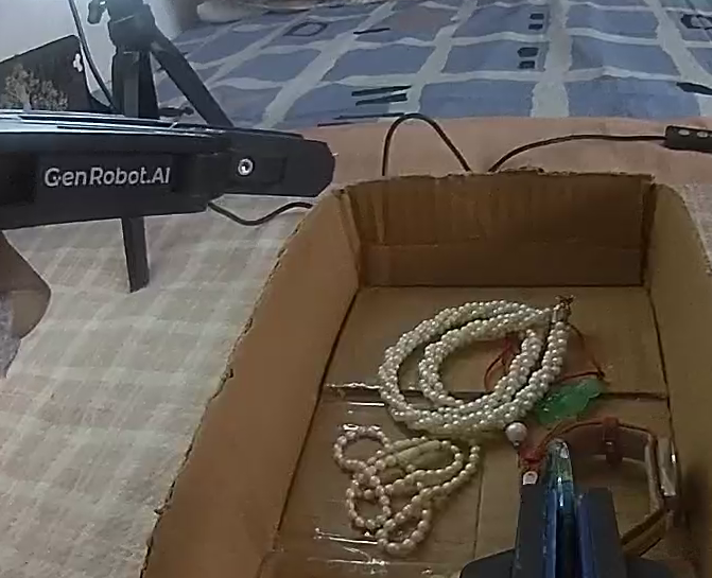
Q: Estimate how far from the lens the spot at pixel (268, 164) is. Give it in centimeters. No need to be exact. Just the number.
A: 20
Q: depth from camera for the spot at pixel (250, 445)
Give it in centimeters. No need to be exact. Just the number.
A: 24
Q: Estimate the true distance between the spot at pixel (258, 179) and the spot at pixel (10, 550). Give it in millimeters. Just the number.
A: 220
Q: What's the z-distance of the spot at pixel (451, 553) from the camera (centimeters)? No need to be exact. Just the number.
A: 22
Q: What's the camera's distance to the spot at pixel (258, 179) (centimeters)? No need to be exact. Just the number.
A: 19
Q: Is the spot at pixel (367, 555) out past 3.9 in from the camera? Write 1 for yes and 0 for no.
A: 1
